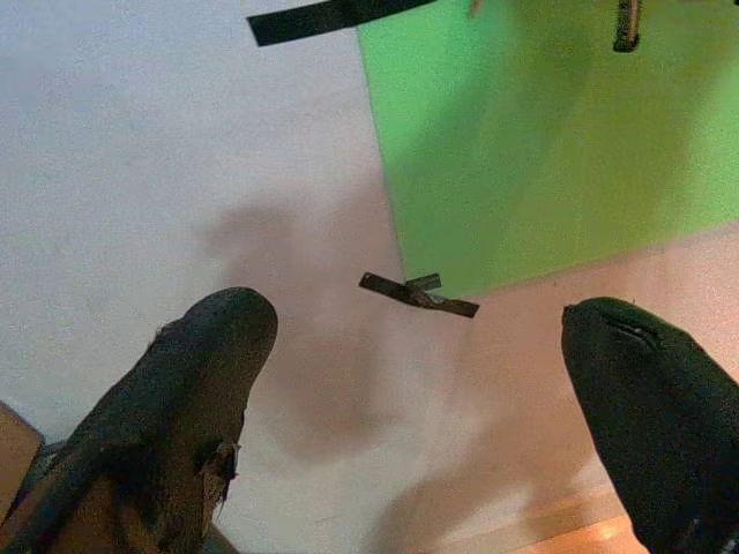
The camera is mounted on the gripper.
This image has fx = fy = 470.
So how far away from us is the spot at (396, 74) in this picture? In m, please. 0.308m
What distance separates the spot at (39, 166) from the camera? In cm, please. 29.8cm
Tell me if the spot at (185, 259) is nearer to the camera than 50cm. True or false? true
